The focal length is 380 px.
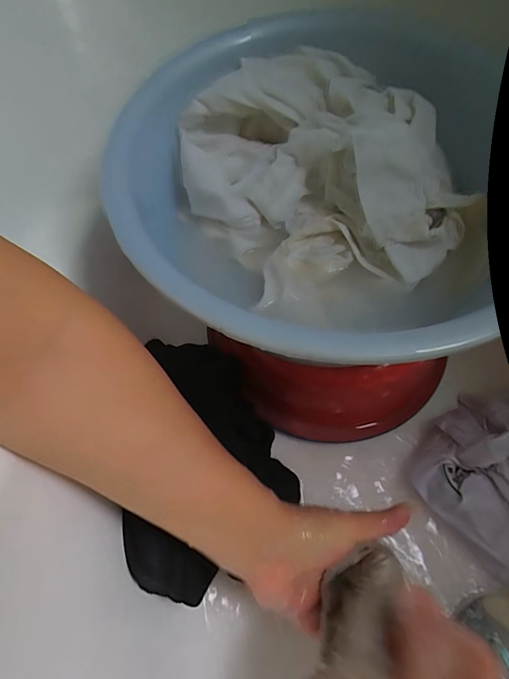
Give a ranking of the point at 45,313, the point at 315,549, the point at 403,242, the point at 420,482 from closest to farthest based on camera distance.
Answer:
the point at 45,313 < the point at 315,549 < the point at 403,242 < the point at 420,482

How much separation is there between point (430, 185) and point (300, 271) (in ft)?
0.415

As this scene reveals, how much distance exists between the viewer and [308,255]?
333 mm

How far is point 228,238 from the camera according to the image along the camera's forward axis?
34.8 cm

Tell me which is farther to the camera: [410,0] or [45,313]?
[410,0]

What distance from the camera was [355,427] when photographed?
1.327 ft

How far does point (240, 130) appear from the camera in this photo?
14.15 inches

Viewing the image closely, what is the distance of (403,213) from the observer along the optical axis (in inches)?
12.10

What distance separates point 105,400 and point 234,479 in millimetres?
106

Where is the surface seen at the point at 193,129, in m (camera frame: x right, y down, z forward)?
(-0.056, -0.191, 0.349)

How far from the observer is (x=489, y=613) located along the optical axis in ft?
1.142

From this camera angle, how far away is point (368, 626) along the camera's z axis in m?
0.245

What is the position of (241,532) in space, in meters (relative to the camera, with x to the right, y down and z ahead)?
(-0.008, 0.128, 0.254)

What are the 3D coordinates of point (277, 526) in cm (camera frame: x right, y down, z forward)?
(1.6, 13.0, 26.7)

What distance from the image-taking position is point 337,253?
0.331m

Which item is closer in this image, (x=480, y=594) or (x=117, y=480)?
(x=117, y=480)

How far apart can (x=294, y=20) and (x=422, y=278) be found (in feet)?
0.859

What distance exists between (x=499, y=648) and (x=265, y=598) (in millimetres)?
223

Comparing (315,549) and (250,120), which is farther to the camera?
(250,120)

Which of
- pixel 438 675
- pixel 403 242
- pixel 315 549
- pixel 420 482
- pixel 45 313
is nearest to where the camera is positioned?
pixel 45 313

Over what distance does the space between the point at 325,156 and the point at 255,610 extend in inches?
16.14

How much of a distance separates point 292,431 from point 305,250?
0.647 feet

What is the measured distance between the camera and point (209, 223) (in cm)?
35.0
